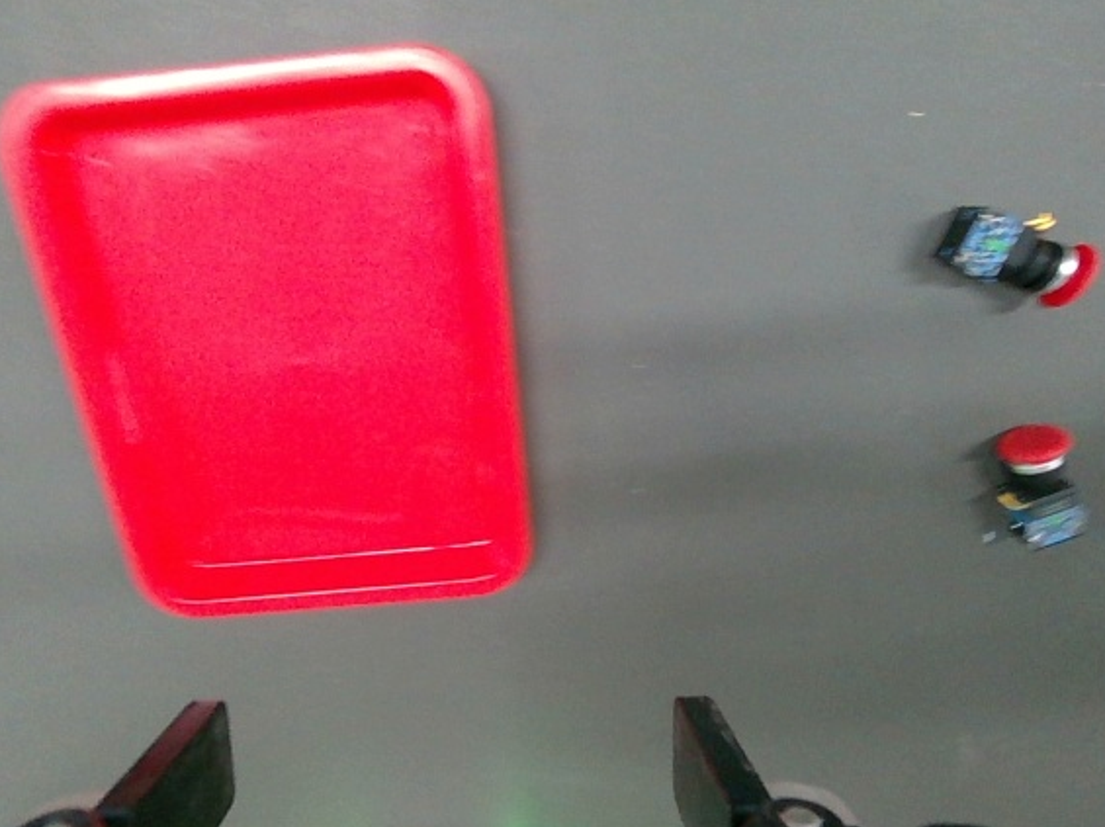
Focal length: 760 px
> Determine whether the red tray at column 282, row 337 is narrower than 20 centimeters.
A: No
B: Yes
A
